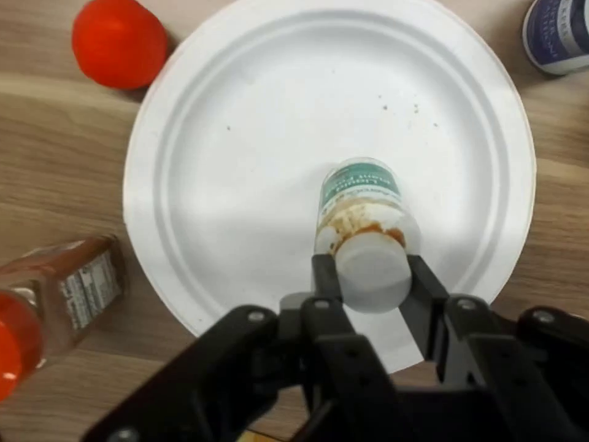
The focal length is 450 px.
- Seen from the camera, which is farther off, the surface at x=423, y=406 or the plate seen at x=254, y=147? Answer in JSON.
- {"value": "plate seen at x=254, y=147"}
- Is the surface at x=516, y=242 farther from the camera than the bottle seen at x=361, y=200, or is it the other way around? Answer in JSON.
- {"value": "surface at x=516, y=242"}
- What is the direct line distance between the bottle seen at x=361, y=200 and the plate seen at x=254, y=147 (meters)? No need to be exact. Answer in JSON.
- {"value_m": 0.10}
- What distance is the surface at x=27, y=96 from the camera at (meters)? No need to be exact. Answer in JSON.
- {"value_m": 0.25}
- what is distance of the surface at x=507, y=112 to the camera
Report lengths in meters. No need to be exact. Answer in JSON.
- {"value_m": 0.23}
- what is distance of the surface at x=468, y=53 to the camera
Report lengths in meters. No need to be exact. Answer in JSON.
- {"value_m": 0.22}
